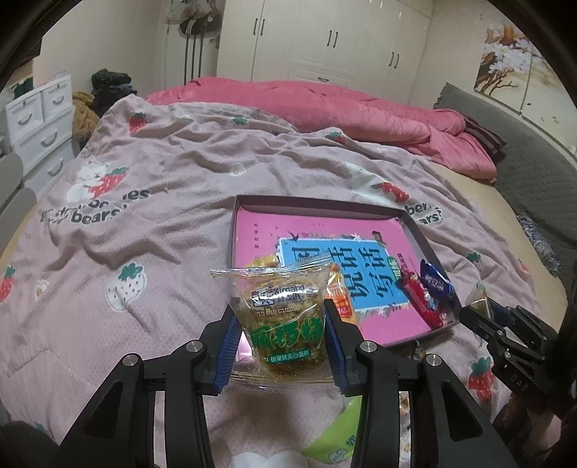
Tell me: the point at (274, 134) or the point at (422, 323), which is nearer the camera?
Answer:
The point at (422, 323).
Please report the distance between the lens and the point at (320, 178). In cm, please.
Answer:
Approximately 42.1 centimeters.
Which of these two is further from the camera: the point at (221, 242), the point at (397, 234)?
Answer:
The point at (397, 234).
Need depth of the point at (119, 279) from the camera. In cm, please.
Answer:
Approximately 21.4 centimeters.
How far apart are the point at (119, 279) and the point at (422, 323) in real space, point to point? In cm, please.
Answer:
Approximately 38.8 centimeters.
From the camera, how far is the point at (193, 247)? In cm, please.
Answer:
Approximately 26.6 centimeters.
